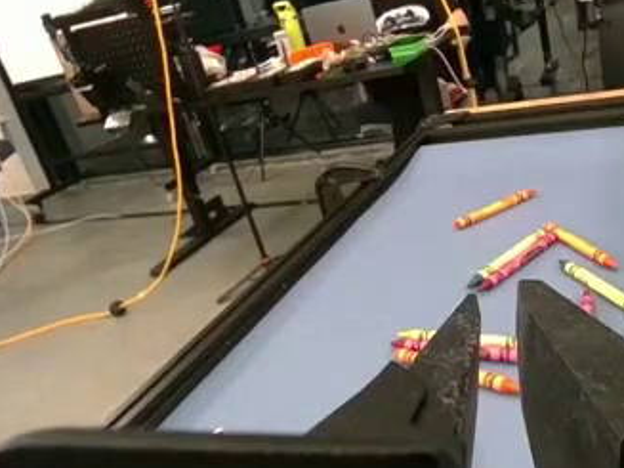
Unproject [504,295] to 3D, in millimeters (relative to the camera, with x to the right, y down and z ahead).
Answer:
(137, 44, 425)

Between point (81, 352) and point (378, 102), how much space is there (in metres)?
1.453

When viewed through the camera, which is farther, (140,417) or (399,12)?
(399,12)

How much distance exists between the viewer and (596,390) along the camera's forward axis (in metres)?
0.064

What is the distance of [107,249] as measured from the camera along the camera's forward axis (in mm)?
3512

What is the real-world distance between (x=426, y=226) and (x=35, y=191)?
14.299 feet

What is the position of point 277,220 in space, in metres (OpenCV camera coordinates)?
(-0.158, -0.069, 3.193)

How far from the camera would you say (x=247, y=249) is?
115.75 inches

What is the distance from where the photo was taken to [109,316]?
270.0 centimetres

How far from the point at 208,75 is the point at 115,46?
1.116 feet

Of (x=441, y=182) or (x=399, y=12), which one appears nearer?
(x=441, y=182)

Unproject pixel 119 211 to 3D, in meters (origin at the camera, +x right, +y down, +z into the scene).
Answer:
(-1.165, -0.148, 4.103)

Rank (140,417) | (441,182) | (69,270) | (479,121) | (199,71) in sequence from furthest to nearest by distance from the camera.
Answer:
1. (69,270)
2. (199,71)
3. (479,121)
4. (441,182)
5. (140,417)

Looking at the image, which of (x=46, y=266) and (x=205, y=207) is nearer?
(x=205, y=207)

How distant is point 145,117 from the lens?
252.3 centimetres

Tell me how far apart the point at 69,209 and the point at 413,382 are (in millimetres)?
4697

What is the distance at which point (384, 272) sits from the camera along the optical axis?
1.680 feet

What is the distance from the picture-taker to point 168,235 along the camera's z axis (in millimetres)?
3421

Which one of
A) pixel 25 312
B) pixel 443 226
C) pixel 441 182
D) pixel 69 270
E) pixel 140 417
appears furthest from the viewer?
pixel 69 270

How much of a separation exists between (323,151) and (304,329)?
11.895ft

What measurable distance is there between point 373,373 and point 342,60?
1.958 metres

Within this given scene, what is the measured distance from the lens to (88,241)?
371.8 cm

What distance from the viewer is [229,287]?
8.529ft
